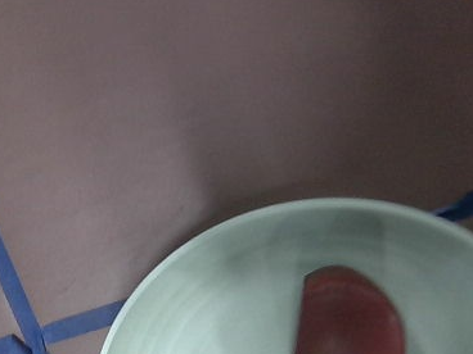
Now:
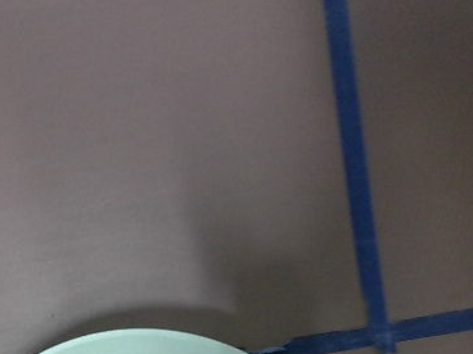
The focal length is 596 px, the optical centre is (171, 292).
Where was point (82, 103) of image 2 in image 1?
out of view
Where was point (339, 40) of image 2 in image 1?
out of view
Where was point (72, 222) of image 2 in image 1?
[191, 96]
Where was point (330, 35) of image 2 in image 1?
out of view
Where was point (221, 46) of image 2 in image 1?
out of view
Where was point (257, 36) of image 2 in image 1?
out of view
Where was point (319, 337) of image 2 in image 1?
out of view
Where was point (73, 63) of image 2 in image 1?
out of view
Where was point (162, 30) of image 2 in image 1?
out of view
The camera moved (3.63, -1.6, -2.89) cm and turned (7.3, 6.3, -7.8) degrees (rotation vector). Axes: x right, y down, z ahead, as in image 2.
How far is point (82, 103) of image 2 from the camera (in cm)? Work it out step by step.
Match in image 1: out of view, so can't triangulate
Estimated depth ~ 27.1 cm
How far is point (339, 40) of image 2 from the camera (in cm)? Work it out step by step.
Match in image 1: out of view, so can't triangulate
Estimated depth ~ 25.8 cm
